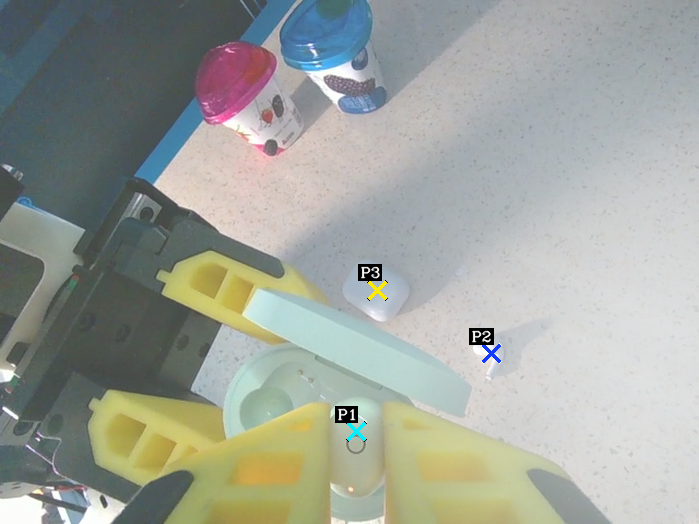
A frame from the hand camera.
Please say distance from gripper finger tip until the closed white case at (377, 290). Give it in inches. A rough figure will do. 11
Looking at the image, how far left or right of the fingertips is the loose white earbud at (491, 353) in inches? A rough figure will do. right by 4
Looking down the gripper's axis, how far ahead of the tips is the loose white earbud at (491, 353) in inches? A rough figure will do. 8
